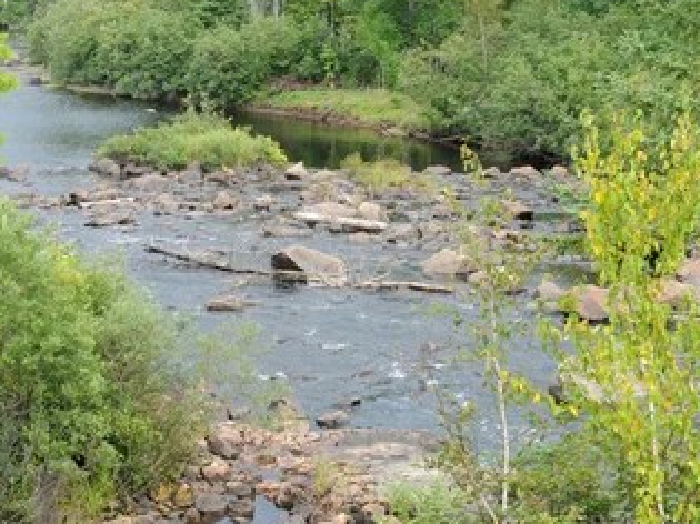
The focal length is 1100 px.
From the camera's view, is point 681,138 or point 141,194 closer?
point 681,138

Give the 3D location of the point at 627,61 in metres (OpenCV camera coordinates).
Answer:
(9.98, -7.25, 39.94)

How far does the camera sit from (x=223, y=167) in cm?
4079

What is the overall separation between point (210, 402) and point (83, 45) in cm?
5654

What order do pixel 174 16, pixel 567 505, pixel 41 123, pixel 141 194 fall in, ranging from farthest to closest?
pixel 174 16 → pixel 41 123 → pixel 141 194 → pixel 567 505

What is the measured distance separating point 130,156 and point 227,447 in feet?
90.2

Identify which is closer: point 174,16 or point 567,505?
point 567,505

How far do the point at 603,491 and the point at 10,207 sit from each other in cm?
766

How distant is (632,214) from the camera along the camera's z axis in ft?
26.2

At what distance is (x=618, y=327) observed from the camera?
846 cm

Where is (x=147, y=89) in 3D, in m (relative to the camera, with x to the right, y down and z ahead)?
(-11.93, -10.16, 64.08)

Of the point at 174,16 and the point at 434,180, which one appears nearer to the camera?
the point at 434,180

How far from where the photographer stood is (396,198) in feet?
119

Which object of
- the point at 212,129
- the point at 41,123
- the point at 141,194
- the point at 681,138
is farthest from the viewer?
the point at 41,123

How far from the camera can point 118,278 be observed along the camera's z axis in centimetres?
1555

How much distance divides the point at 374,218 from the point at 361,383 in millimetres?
13208

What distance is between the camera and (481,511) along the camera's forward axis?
397 inches

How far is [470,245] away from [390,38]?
48.5 metres

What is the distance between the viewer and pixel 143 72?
63.9 meters

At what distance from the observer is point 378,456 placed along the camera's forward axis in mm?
15988

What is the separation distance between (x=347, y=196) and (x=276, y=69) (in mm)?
28105

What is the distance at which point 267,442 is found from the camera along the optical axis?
1686cm

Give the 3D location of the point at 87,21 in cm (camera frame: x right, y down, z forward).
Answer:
(-1679, -1544, 6925)
